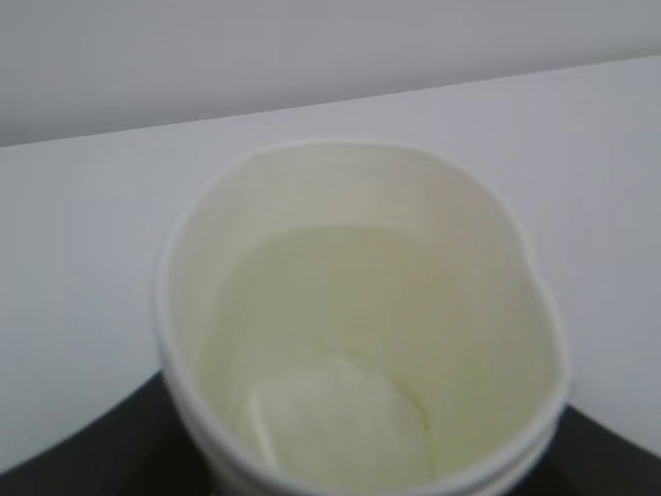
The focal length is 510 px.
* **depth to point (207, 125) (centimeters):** 32.6
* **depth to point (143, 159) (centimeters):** 28.6
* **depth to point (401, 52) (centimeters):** 38.0
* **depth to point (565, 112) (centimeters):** 33.8
